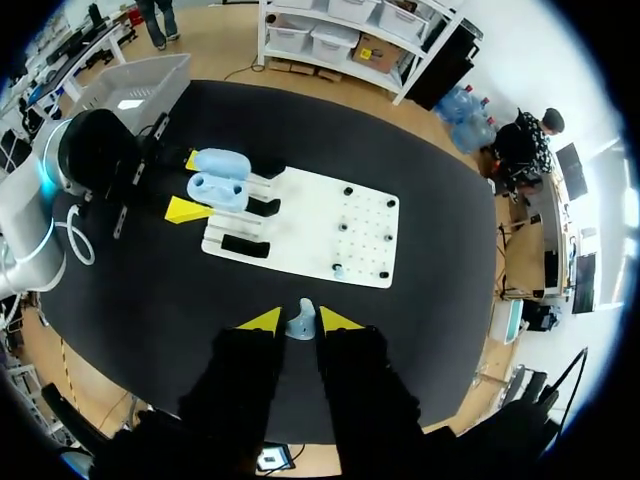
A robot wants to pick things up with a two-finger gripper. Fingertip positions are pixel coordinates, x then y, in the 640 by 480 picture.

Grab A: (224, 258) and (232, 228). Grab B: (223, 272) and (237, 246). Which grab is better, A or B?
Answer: A

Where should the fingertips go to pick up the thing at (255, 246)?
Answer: [[243, 262], [250, 233]]

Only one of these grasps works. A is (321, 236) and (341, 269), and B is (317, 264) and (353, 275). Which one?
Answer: B

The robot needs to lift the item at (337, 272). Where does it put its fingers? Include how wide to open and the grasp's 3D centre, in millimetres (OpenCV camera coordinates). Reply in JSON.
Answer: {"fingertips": [[325, 267], [346, 274]], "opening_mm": 32, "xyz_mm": [40, 54, 298]}

